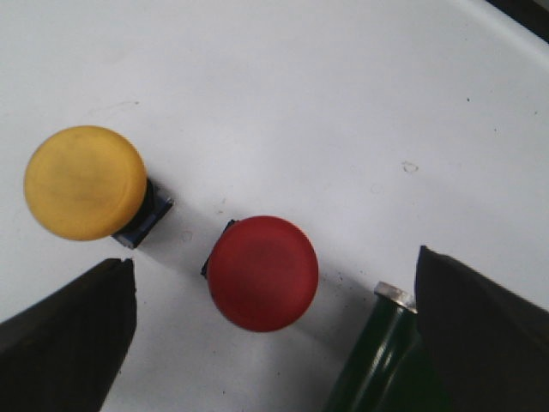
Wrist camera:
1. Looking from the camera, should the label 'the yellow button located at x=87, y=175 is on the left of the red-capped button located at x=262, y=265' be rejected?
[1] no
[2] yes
1
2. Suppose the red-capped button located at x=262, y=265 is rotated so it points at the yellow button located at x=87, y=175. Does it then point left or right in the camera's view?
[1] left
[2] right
1
